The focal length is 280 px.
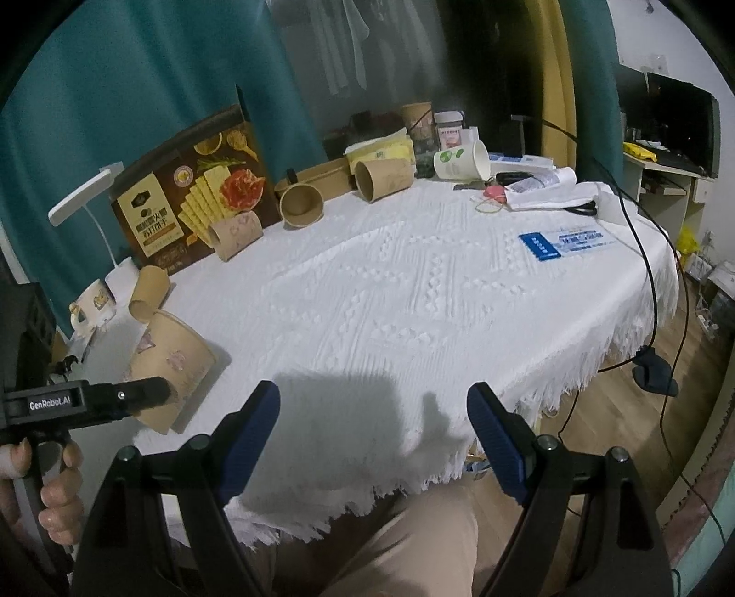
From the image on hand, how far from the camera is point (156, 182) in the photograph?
1.230 feet

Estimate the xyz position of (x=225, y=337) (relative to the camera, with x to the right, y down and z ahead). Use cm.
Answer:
(-16.0, 3.3, 27.7)

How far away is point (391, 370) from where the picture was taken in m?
0.198

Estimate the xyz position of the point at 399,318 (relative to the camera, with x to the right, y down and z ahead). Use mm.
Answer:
(23, 9, 234)

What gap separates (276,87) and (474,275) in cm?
52.5

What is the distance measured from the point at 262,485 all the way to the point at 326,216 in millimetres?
407

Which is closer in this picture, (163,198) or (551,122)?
(163,198)

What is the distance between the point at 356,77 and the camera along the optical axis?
733mm

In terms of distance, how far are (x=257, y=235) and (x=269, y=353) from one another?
0.301 m

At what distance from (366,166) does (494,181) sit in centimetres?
20.7

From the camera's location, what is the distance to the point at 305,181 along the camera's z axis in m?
0.487

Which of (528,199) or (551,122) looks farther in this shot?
(551,122)

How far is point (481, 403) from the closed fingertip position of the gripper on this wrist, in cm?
5.2

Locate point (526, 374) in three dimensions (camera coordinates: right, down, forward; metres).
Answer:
(0.105, 0.046, 0.167)

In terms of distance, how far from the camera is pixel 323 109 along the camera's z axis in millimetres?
722

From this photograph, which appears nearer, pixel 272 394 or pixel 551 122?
pixel 272 394

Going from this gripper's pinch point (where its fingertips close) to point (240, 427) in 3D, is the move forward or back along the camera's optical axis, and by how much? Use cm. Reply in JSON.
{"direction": "back", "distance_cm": 5.0}

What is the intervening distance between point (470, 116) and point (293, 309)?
3.639 ft

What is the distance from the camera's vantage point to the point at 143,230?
1.357 feet

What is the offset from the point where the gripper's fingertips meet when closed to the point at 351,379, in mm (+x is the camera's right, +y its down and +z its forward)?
(-16, 16, 71)

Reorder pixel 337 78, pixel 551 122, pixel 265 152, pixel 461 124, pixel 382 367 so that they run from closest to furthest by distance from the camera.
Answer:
1. pixel 382 367
2. pixel 461 124
3. pixel 265 152
4. pixel 551 122
5. pixel 337 78

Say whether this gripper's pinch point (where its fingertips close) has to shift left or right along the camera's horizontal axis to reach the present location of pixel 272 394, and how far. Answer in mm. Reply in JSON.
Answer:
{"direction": "left", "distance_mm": 42}

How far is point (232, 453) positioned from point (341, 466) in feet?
0.338

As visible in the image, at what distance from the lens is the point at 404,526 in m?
0.253

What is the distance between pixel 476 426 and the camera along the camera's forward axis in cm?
10.0

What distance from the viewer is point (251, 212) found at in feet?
1.464

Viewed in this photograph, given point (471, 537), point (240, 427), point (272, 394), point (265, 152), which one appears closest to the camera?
point (240, 427)
